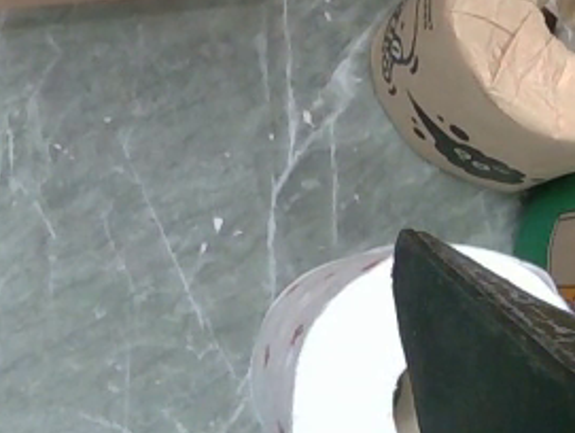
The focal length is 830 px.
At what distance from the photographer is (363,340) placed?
282 mm

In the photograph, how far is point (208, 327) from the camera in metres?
0.389

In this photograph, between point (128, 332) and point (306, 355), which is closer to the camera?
point (306, 355)

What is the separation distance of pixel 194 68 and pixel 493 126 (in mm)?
149

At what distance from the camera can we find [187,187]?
39.2 centimetres

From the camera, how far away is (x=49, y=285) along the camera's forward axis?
0.379 m

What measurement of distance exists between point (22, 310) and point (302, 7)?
19.9 cm

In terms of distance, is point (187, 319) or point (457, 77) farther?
point (187, 319)

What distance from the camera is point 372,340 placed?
28.3 cm

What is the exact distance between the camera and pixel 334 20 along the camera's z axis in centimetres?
41.1

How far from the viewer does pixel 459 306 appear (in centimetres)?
12.7

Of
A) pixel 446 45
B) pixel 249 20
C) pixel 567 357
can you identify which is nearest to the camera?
pixel 567 357

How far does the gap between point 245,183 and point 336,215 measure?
0.151 ft

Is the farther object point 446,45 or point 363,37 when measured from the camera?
point 363,37

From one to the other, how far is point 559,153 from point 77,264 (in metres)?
0.212

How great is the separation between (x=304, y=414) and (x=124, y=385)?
0.131m

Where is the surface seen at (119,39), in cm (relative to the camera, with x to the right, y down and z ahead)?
(-8.2, -8.6, 39.3)

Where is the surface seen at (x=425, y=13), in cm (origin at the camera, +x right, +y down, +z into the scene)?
(5.3, -7.9, 32.5)

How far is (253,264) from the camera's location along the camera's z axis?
0.394 m

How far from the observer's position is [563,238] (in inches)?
14.30

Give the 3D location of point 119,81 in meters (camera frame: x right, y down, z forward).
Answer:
(-0.081, -0.065, 0.391)

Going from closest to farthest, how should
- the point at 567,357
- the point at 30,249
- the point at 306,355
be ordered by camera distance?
the point at 567,357
the point at 306,355
the point at 30,249

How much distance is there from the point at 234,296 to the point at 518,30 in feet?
0.570
